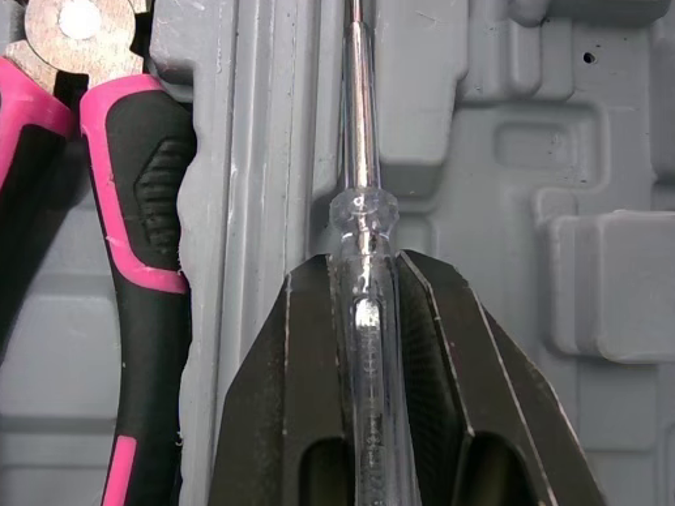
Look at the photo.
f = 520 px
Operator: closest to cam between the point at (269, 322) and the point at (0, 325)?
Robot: the point at (269, 322)
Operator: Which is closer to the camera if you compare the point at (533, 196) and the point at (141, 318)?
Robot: the point at (141, 318)
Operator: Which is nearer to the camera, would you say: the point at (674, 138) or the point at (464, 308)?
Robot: the point at (464, 308)
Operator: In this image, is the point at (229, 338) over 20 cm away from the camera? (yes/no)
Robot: no
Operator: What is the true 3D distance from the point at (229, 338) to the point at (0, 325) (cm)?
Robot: 5.2 cm
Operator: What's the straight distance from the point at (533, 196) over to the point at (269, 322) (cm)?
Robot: 7.2 cm
